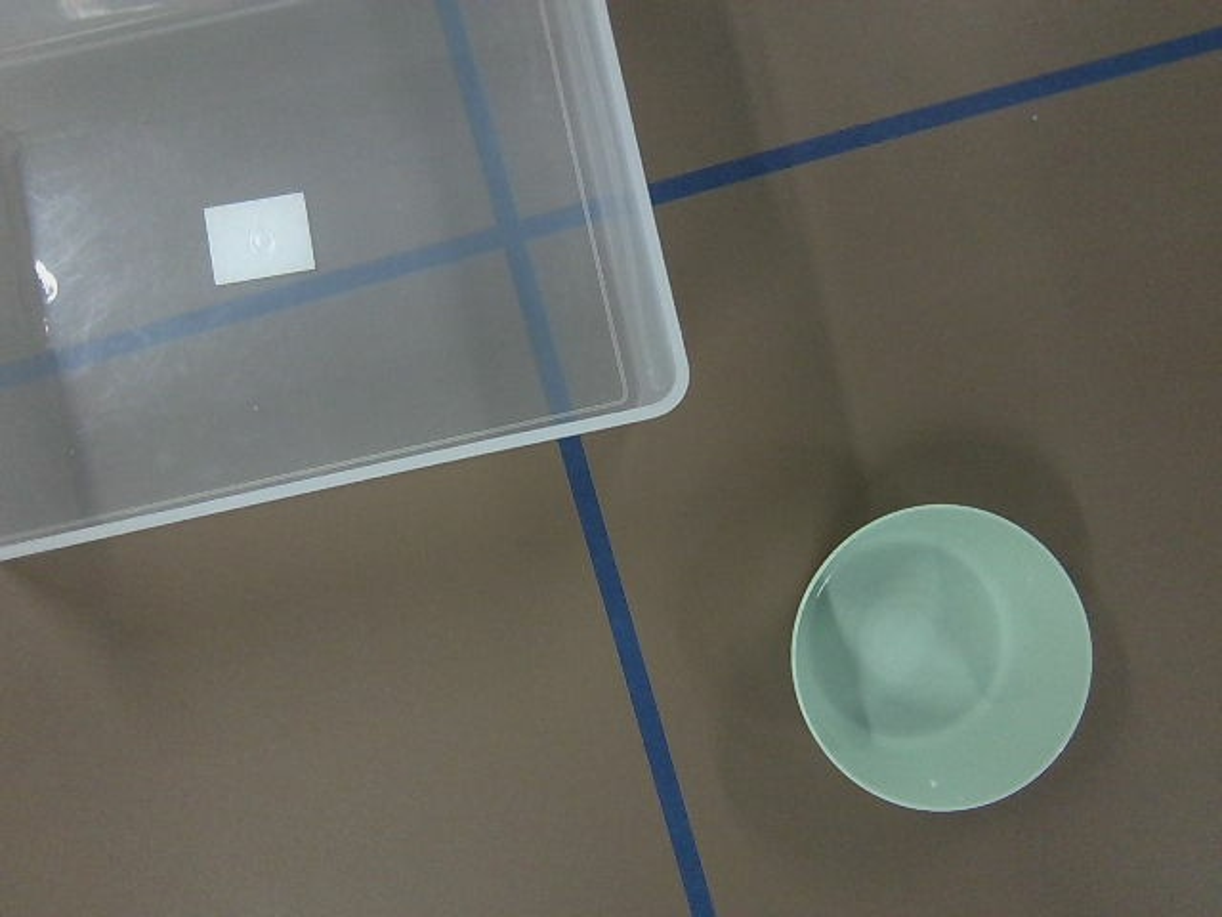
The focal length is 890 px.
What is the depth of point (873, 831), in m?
0.393
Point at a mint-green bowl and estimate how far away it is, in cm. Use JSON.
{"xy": [940, 660], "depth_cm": 39.5}
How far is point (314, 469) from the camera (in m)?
0.392
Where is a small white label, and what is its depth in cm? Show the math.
Location: (260, 239)
Edge pixels: (211, 247), (310, 230)
Apparent size = √((310 − 211)² + (247 − 230)²) = 100 px
True size ≈ 4.5 cm
Depth = focal length × true size / apparent size = 890 × 4.5 / 100 = 40.0 cm
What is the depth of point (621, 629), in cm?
39.2
